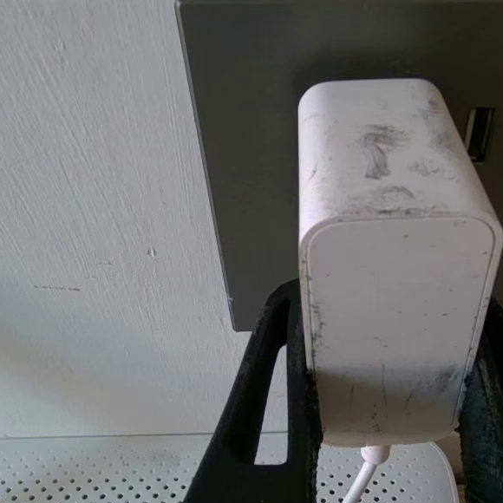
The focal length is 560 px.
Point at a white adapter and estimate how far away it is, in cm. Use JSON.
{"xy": [399, 235], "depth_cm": 8.5}
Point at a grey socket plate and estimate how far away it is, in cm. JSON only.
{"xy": [268, 48], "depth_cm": 11.3}
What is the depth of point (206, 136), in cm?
12.6
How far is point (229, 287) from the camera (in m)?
0.16
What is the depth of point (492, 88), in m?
0.12
